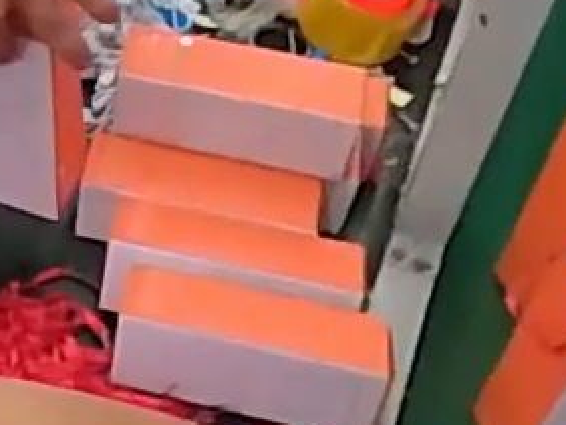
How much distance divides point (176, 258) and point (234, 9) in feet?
1.046

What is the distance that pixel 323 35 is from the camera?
3.497 ft

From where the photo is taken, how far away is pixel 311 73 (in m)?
0.851

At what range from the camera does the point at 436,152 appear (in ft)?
2.971

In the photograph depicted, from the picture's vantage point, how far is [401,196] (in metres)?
0.957

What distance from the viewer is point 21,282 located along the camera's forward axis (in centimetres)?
86.3

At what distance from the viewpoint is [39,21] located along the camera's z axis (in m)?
0.651

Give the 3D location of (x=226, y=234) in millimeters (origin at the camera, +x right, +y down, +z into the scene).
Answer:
(-41, 16, 862)

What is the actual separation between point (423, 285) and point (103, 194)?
0.253 meters

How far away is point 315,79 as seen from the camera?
847 mm

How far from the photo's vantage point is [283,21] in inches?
41.89

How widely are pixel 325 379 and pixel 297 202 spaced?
14.6 cm

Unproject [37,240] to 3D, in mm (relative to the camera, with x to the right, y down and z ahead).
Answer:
(-183, 22, 880)

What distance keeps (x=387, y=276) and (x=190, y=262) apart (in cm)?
18.5

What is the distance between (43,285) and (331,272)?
20.8 centimetres

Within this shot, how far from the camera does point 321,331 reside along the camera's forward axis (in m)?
0.809

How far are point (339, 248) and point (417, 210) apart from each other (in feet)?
0.316

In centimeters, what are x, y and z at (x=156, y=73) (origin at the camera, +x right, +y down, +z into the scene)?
(-9.0, -9.9, 84.8)
